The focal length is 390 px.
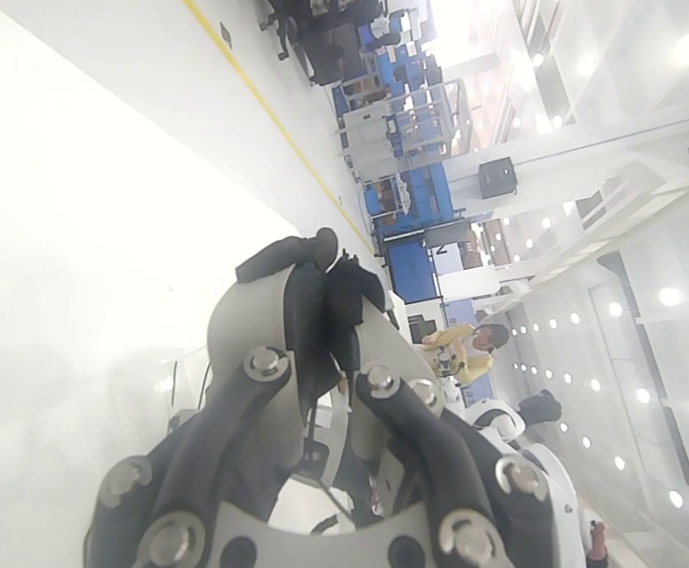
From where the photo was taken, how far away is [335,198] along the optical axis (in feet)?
14.899

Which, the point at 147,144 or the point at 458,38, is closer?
the point at 147,144

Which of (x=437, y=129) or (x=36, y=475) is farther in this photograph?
(x=437, y=129)

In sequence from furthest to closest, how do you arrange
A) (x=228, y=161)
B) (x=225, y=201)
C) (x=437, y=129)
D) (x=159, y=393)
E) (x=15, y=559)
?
(x=437, y=129), (x=228, y=161), (x=225, y=201), (x=159, y=393), (x=15, y=559)

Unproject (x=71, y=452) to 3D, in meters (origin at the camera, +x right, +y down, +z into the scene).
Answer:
(-0.178, 0.109, 0.249)

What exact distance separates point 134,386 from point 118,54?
156.2cm

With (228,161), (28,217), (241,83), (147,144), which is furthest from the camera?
(241,83)

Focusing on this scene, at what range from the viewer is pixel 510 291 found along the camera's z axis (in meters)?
7.589

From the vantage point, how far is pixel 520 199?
247.91 inches

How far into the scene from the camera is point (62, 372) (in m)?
0.256

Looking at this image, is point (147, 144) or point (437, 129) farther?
point (437, 129)

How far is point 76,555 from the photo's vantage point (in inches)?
9.39

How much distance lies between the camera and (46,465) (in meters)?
0.233

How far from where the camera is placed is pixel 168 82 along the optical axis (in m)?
1.671

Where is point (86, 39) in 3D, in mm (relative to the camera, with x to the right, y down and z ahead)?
(-850, -806, 1245)

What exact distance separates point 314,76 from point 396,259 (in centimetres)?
302.1

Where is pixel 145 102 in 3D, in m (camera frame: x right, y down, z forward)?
(-0.784, -0.711, 1.495)

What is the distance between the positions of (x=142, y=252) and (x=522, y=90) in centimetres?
791.1

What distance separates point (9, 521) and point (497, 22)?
8.105 m

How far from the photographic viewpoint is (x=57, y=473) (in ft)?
0.781

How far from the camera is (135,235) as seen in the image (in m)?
0.356

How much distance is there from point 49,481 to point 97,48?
1550 mm

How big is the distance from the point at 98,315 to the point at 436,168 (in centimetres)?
619.8
